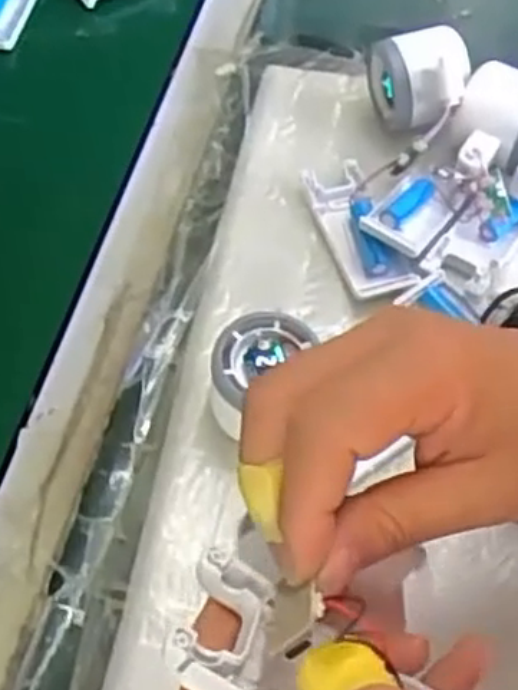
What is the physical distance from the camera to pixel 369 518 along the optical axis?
0.856 feet

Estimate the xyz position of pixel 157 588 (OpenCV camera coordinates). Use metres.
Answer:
(-0.051, 0.122, 0.468)

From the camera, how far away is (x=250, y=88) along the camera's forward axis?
64.9 cm

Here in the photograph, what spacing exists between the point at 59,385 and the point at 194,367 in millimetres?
77

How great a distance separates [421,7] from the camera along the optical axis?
0.71 metres

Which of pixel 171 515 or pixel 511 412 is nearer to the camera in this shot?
pixel 511 412

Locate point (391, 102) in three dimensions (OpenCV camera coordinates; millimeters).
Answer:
(87, -159, 614)

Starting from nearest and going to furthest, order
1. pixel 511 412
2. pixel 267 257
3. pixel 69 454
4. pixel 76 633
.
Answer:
pixel 511 412
pixel 76 633
pixel 69 454
pixel 267 257

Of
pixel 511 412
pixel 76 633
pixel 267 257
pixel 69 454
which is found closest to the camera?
pixel 511 412

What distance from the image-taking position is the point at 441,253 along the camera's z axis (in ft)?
1.84

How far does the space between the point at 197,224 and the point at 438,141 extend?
0.16m

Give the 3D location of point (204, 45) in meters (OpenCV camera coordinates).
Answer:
(-0.039, -0.216, 0.674)

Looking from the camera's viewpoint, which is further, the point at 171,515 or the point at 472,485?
the point at 171,515

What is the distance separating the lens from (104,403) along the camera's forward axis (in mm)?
524

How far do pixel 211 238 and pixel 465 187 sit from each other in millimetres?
163

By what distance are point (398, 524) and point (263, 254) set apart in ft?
1.06

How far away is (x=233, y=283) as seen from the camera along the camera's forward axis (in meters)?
0.56

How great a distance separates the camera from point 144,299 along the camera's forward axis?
55.9cm

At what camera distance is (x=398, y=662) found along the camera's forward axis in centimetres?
27.6

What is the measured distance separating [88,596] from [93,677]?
4.0 centimetres

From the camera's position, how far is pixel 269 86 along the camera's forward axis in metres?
0.65

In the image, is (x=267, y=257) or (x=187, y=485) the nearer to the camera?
(x=187, y=485)

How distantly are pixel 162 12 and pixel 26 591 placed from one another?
467mm
